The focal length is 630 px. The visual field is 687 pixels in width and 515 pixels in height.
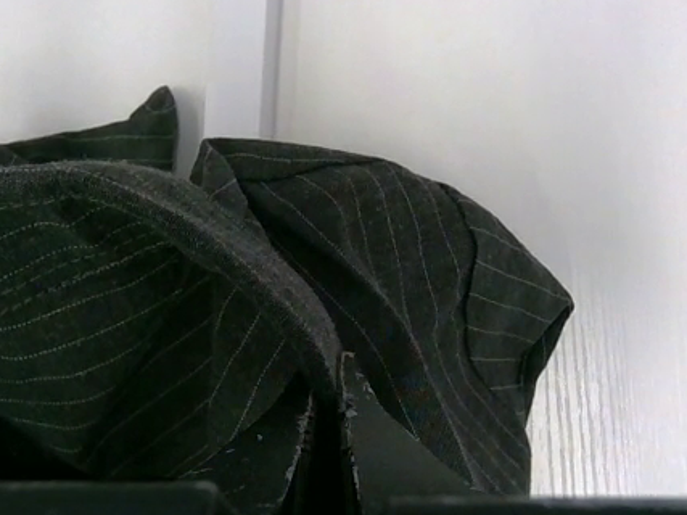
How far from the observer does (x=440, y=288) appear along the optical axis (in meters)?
0.229

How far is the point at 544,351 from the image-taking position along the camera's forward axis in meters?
0.281

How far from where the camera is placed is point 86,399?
0.186 m

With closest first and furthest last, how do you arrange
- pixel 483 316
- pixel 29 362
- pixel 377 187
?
pixel 29 362
pixel 377 187
pixel 483 316

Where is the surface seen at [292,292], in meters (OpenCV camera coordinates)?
(-0.010, 0.007, 0.122)

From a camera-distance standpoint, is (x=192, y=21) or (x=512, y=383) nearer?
(x=512, y=383)

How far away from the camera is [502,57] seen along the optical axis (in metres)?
0.316

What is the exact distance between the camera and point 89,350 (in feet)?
0.592

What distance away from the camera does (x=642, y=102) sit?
0.306 metres

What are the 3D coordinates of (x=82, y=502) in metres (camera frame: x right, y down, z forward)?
(-0.014, 0.013, 0.033)

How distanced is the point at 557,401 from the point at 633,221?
93 mm

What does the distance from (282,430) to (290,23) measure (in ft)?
0.902

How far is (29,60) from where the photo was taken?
1.138 ft

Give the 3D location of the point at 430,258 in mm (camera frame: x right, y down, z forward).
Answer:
(32, 0, 230)

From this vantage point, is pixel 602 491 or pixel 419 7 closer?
pixel 602 491

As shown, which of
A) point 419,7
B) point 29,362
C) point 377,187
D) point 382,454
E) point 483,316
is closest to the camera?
point 382,454

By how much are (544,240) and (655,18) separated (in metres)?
0.123

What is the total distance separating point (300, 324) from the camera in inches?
4.55

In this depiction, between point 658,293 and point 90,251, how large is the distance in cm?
25.3

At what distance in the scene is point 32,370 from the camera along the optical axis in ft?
0.589

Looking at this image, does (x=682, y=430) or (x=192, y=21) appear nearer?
(x=682, y=430)

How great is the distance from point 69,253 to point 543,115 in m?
0.235

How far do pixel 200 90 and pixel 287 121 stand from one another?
0.050 meters
